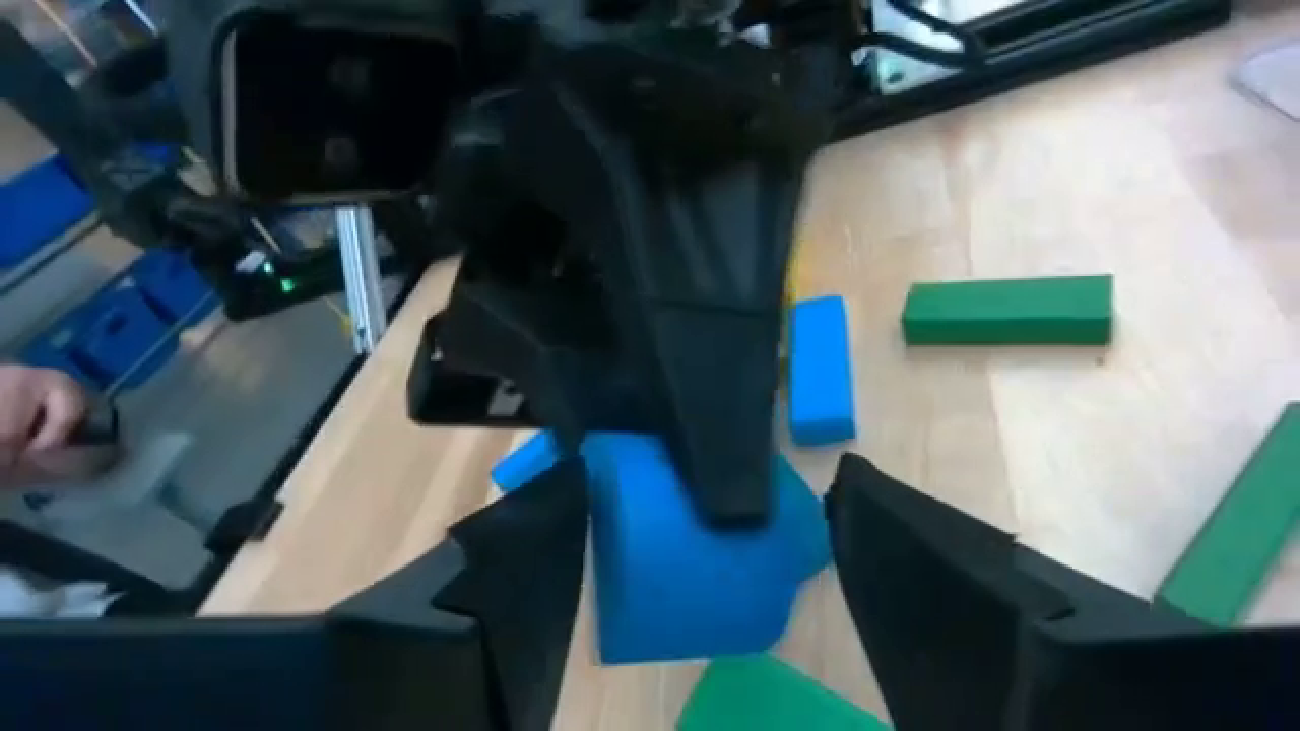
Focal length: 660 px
1. Wider than 66 millimeters? I mean the green block at x=1053, y=311.
no
2. Depth check: which is nearer the camera, the long blue block at x=823, y=425 or the green bar at x=1229, y=557?
the green bar
